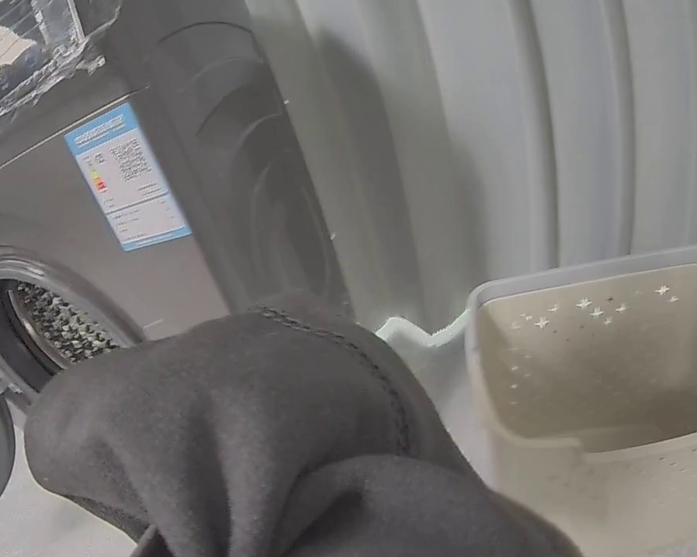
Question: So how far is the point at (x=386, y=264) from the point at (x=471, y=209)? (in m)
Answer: Approximately 0.227 m.

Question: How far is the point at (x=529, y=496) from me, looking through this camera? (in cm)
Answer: 42.9 cm.

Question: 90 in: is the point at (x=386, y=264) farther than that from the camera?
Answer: no

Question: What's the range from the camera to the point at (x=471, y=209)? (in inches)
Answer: The depth is 35.6 in.

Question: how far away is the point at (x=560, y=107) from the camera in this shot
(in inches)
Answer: Approximately 29.7 in.

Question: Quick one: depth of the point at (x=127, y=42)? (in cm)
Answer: Looks like 22.8 cm.

